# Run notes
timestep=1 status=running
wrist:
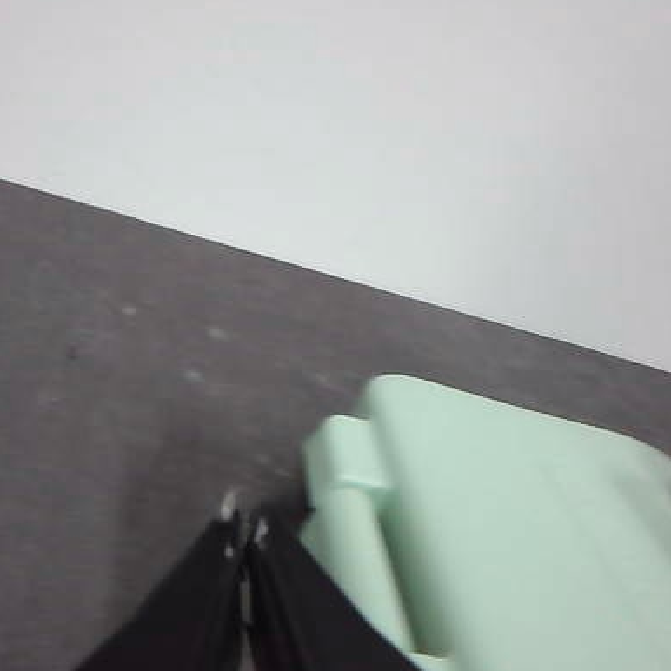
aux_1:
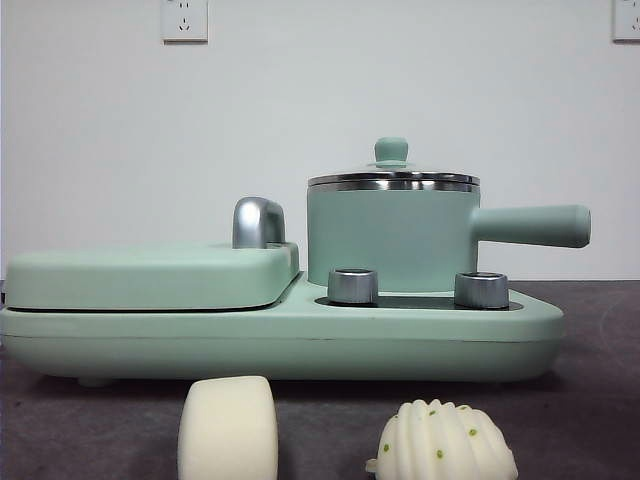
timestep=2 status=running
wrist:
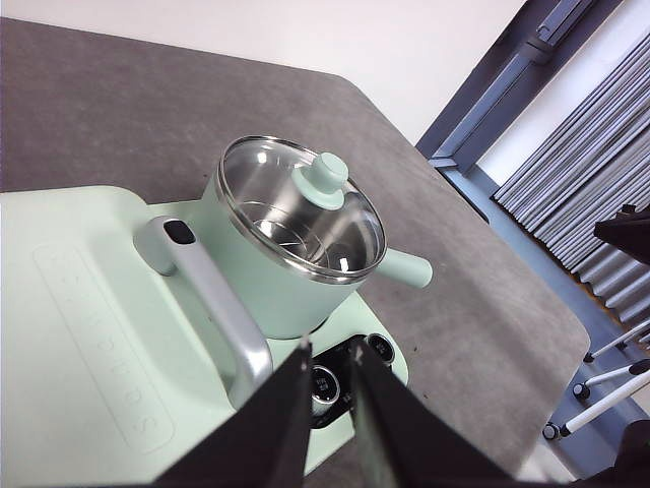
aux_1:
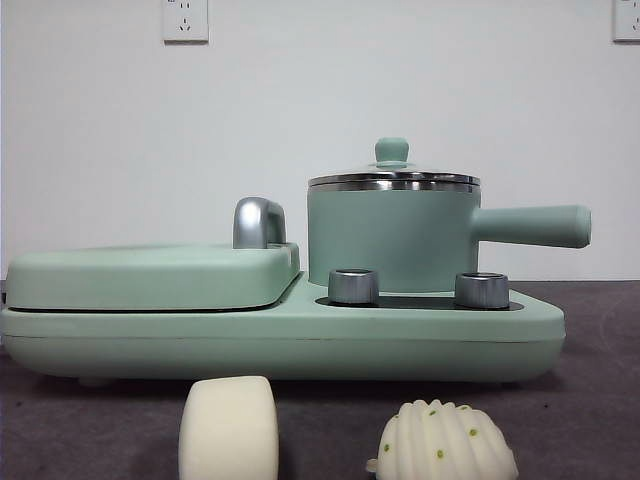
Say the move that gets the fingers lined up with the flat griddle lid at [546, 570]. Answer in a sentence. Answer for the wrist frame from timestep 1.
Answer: Shift it 100 mm right and 94 mm down.
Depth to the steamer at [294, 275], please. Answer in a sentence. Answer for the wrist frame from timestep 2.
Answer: That's 331 mm.
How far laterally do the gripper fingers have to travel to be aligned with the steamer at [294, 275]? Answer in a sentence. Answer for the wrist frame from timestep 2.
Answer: It comes to 29 mm left.
